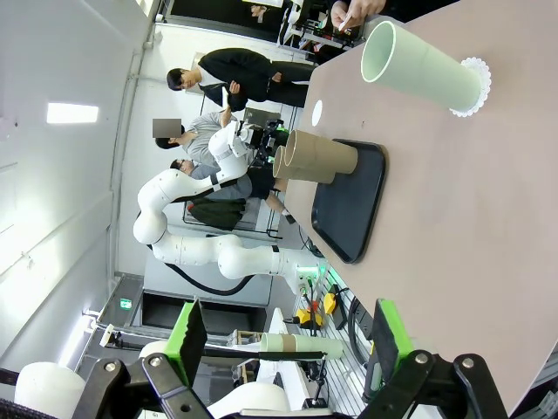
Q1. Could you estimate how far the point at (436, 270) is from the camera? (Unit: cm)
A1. Roughly 41.9 cm.

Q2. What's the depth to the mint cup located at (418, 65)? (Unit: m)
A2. About 0.322 m from the camera.

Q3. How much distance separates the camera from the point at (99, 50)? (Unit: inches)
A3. Roughly 103.9 in.

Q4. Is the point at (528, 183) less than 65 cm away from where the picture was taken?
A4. Yes.

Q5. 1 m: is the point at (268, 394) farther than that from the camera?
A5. No.

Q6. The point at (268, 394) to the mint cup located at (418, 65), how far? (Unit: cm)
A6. About 53.4 cm apart.

